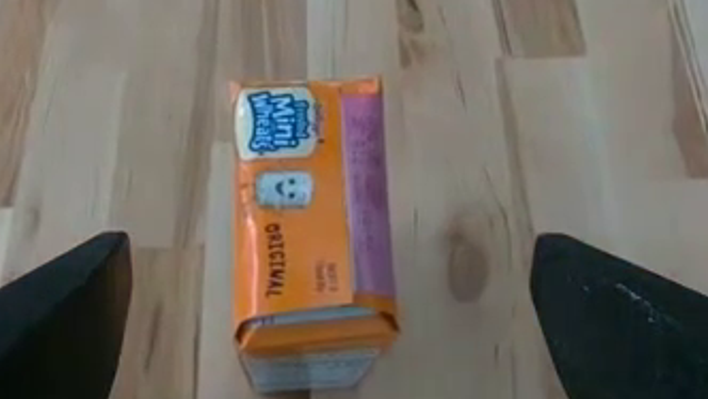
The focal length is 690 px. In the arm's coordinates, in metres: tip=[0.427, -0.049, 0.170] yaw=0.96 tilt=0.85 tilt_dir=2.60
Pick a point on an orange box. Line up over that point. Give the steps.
Orange box: at (312, 282)
Spot straight below the gripper: (341, 355)
Gap right in the picture ≈ -0.006 m
Gap up in the picture ≈ 0.014 m
Picture right, in the arm's axes = (cos(yaw), sin(yaw)) = (cos(0.96), sin(0.96)) = (0.574, 0.819)
Picture up, in the arm's axes = (-sin(yaw), cos(yaw)) = (-0.819, 0.574)
Move = gap right × picture right + gap up × picture up = -0.006 × (0.574, 0.819) + 0.014 × (-0.819, 0.574) = (-0.015, 0.003) m
New position = tip + move = (0.427, -0.049) + (-0.015, 0.003) = (0.412, -0.046) m
Distance to move = √((-0.015)² + 0.003²) = 0.015 m
Lined up before moving (within 0.02 m)? 0.015 < 0.02, so yes
